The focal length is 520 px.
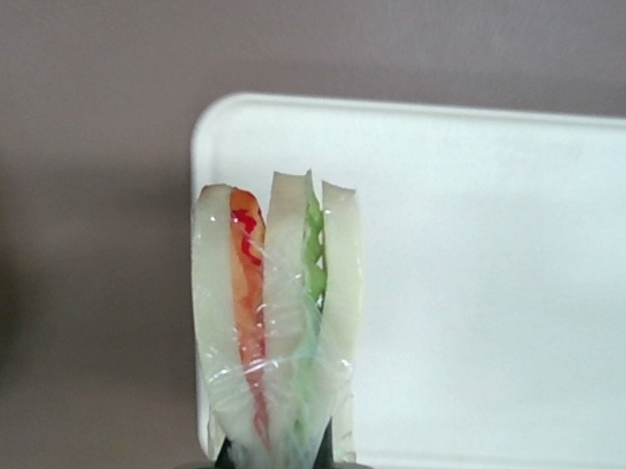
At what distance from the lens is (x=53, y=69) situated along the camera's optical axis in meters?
0.317

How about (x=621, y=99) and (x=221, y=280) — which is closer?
(x=221, y=280)

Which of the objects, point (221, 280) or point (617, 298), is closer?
point (221, 280)

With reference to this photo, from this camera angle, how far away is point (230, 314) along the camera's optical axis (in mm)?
138

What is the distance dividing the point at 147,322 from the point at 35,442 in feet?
0.457

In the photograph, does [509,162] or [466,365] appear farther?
[466,365]

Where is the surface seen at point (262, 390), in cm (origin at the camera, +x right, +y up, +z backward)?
(-1.3, -3.9, -13.0)

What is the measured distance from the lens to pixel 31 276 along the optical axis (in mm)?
351

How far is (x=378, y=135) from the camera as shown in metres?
0.317

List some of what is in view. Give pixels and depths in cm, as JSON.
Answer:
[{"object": "sandwich", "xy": [279, 306], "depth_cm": 13.9}]

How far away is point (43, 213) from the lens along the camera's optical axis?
34.0 centimetres

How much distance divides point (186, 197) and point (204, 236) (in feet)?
0.618

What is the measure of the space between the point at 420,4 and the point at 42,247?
278 millimetres

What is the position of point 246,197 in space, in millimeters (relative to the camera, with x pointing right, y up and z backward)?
(-20, 11, -161)

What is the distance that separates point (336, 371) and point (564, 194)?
0.796 ft

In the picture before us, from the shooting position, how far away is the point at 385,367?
1.163ft

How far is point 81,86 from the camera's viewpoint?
0.319 m

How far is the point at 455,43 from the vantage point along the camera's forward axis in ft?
0.998
